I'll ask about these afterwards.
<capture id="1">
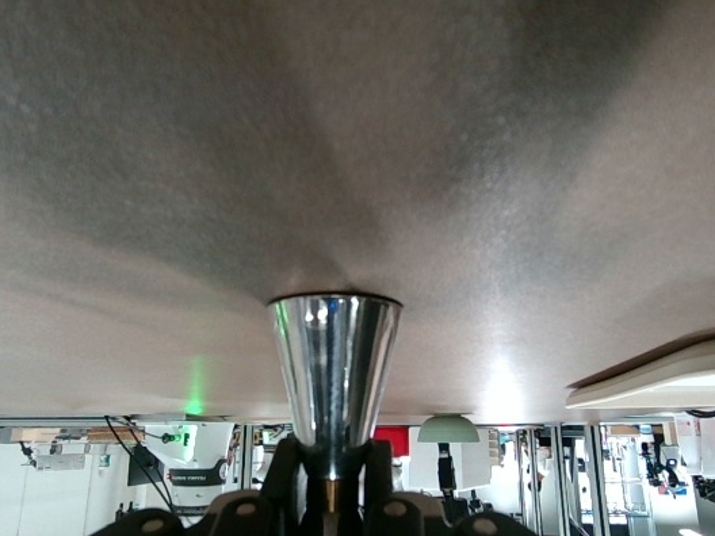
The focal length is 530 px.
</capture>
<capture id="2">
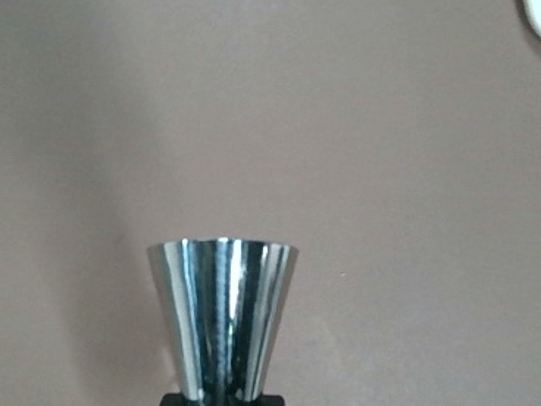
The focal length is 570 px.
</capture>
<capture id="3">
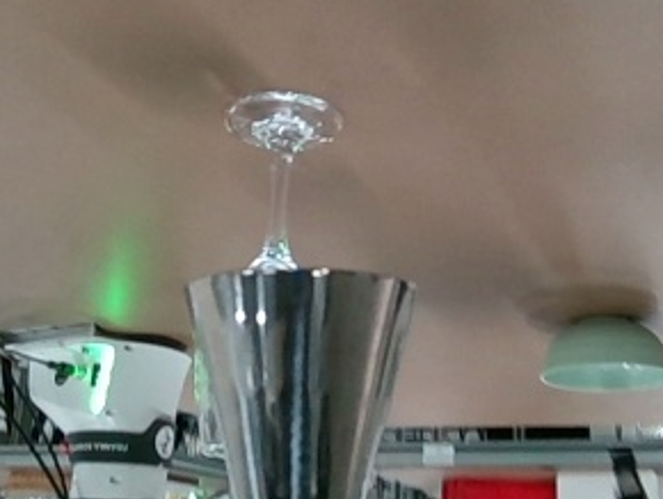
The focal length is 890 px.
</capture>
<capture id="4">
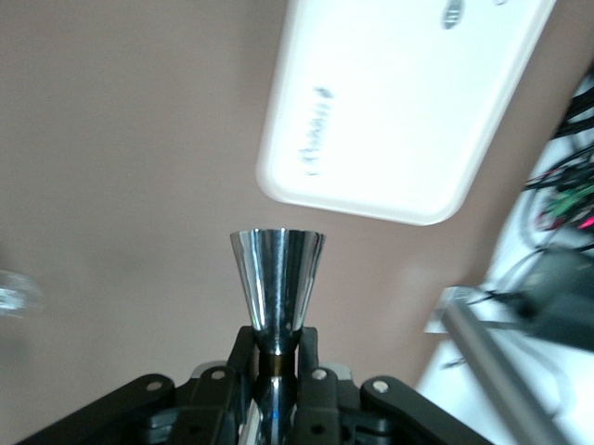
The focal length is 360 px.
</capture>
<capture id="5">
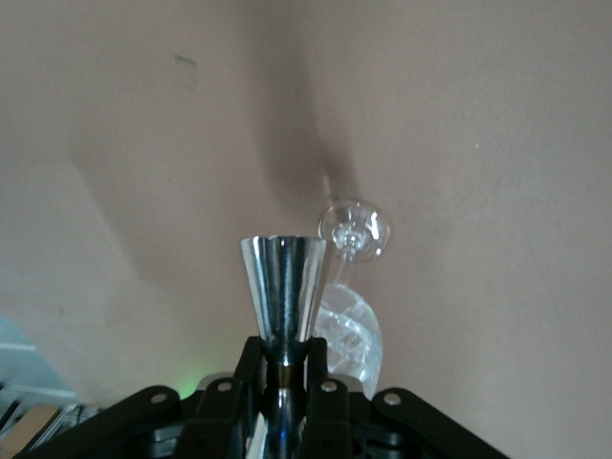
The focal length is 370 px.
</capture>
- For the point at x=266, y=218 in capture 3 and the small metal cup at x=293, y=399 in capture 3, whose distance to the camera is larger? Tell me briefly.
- I think the point at x=266, y=218 in capture 3.
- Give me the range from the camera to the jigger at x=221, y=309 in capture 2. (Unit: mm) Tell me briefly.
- About 135 millimeters from the camera.
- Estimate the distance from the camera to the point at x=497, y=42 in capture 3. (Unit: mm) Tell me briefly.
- It's 439 millimeters away.
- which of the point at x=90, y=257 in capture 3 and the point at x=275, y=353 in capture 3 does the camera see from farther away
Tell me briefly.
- It would be the point at x=90, y=257 in capture 3.
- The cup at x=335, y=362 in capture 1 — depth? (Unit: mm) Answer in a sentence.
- The camera is 137 millimeters from the cup at x=335, y=362 in capture 1.
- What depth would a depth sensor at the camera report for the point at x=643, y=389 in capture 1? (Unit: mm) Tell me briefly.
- The point at x=643, y=389 in capture 1 sits about 241 millimeters away.
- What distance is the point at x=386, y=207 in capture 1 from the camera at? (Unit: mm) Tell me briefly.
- 87 millimeters from the camera.
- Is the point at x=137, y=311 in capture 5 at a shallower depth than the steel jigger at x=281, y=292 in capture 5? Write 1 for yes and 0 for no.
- 0
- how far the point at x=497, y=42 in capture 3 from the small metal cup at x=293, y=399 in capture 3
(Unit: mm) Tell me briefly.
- My estimate is 337 millimeters.
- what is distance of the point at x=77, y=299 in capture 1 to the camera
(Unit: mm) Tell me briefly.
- About 144 millimeters.
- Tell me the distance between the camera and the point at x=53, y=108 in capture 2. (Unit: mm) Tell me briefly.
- It's roughly 355 millimeters from the lens.
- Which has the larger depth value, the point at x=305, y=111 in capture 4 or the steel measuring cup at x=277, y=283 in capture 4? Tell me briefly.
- I think the point at x=305, y=111 in capture 4.
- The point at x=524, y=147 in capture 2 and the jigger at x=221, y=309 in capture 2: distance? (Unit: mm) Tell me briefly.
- The distance is about 310 millimeters.
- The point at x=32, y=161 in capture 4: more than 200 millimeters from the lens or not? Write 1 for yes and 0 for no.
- 1
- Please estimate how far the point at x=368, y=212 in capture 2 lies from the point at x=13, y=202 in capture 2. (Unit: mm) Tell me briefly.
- Roughly 225 millimeters in a straight line.
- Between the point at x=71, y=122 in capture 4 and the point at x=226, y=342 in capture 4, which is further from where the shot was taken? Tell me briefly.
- I'd go with the point at x=226, y=342 in capture 4.
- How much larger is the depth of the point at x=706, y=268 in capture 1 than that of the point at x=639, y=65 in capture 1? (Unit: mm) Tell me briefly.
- Roughly 63 millimeters.
